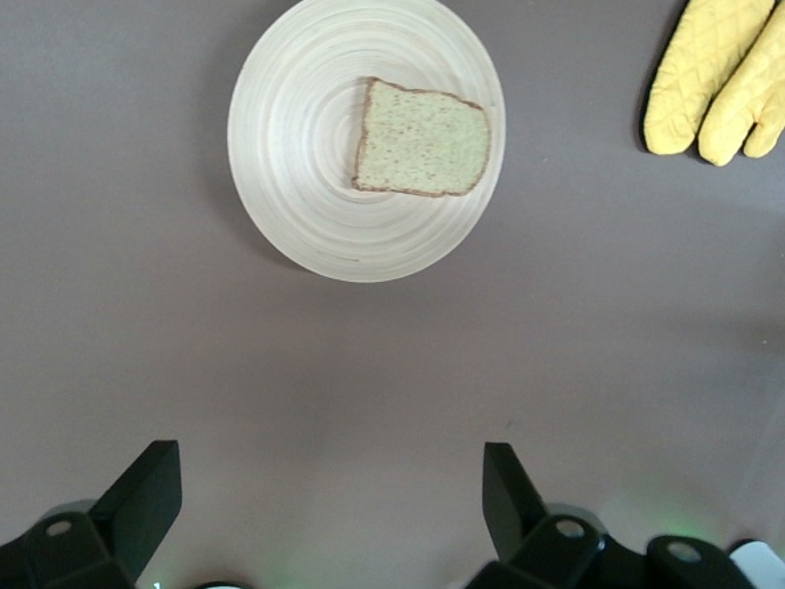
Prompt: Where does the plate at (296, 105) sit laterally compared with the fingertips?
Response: Left by 6.0cm

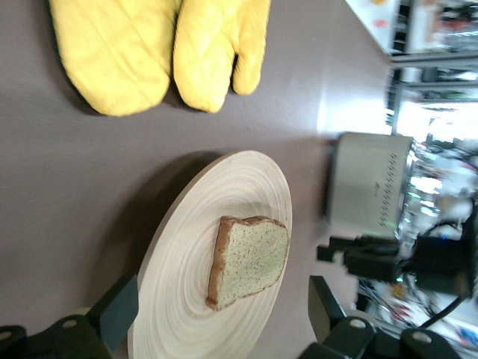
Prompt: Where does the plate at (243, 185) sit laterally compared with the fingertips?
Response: Right by 1.2cm

